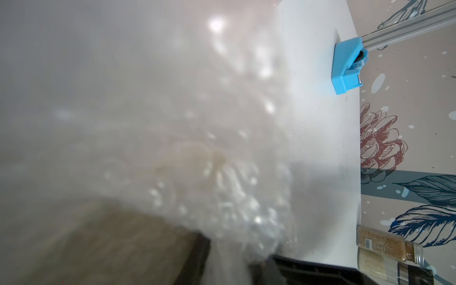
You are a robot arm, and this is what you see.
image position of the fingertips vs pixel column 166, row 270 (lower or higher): Higher.
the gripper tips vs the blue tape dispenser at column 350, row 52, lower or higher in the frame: Lower.
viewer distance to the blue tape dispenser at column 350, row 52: 302 mm.
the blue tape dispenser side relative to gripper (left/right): Right.
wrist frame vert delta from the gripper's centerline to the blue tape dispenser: Up: 90 mm.
